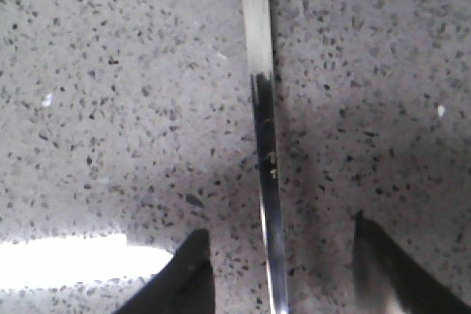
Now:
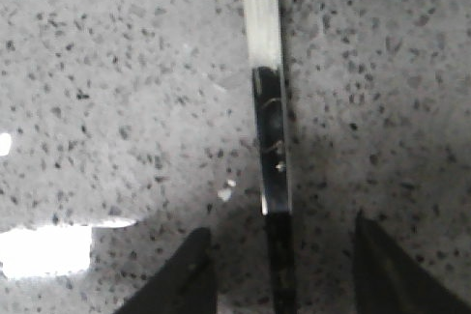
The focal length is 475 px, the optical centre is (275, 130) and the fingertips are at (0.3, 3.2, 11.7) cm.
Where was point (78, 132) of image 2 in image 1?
[109, 91]
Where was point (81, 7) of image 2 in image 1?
out of view
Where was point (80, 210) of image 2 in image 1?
[110, 153]
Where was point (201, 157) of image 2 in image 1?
[206, 111]
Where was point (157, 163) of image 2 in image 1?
[171, 115]
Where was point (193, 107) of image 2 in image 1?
[201, 71]
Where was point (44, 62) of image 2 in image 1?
[83, 35]
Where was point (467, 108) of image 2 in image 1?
[415, 72]
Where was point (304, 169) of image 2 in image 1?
[288, 120]
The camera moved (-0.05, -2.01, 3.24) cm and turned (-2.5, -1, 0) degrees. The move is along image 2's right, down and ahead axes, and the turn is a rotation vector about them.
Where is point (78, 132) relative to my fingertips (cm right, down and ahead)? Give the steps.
In image 1: (109, 91)
Lens distortion: small
Corrected for the turn = (109, 91) rotated by (2.5, 1, 0) degrees = (118, 70)
Shift in y = 70 − 132 = -62 px
Pixels from centre = 70 − 130 = -60 px
Depth = (focal length × move down − pixels from centre × move ahead) / shift = (475 × (-2.01) − (-60) × 3.24) / (-62) = (-954.75 − (-194.4)) / (-62) = -760.35 / (-62) = 12.3 cm
Right of the camera = (x − centre x) × depth / focal length = (78 − 275) × 12.3 / 475 = -5.1 cm
Down from the camera = (y − centre y) × depth / focal length = (132 − 130) × 12.3 / 475 = 0.1 cm
From the fingertips = (right, down, depth) − fingertips = (-5.1, 0.1, 12.3) − (0.3, 3.2, 11.7) = (-5.4, -3.1, 0.6) cm
Would closing now pinch that exact spot? no
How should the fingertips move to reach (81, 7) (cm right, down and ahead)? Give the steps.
In image 1: out of view, so can't triangulate
Depth by eye ≈ 12.2 cm
Right of the camera = (x − centre x) × depth / focal length = (81 − 275) × 12.2 / 475 = -5.0 cm
Down from the camera = (y − centre y) × depth / focal length = (7 − 130) × 12.2 / 475 = -3.2 cm
From the fingertips = (right, down, depth) − fingertips = (-5.0, -3.2, 12.2) − (0.3, 3.2, 11.7) = (-5.3, -6.4, 0.5) cm
Would closing now pinch that exact spot? no
